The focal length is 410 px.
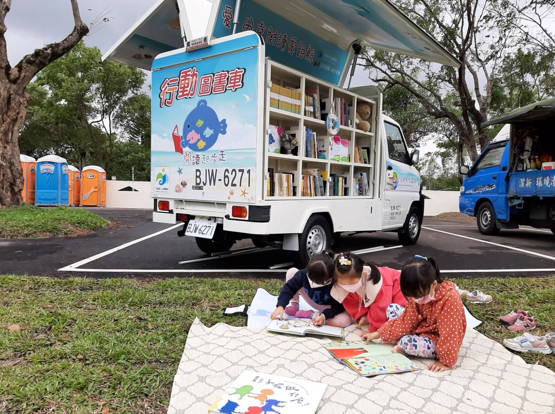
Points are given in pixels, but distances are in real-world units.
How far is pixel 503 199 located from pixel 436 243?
2.32 metres

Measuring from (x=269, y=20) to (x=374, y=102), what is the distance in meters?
2.01

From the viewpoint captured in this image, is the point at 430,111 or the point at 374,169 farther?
the point at 430,111

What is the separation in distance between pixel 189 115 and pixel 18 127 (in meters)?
8.03

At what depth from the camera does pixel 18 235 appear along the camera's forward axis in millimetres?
7863

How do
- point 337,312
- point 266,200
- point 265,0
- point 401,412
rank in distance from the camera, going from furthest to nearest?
point 265,0
point 266,200
point 337,312
point 401,412

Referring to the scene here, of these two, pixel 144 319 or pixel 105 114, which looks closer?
pixel 144 319

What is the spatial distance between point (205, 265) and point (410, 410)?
4.02m

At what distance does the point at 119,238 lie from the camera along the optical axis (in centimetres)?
813

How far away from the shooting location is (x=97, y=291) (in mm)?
4062

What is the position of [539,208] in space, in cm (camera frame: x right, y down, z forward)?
(563, 4, 884)

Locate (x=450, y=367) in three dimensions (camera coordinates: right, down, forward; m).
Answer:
(1.06, 0.98, 2.52)

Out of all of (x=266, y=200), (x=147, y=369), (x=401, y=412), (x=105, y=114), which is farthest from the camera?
(x=105, y=114)

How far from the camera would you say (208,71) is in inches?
196

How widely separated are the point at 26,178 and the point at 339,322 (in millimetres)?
16754

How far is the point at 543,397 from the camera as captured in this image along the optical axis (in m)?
2.20

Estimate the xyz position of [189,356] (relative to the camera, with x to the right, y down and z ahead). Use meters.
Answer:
(-0.55, 0.94, 2.60)

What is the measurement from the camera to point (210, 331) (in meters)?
3.03

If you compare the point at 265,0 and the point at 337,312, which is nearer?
the point at 337,312

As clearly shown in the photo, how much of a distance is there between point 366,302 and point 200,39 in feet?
12.1

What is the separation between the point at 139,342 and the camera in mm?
2826

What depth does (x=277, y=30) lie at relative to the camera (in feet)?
20.4

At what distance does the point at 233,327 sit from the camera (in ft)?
10.3
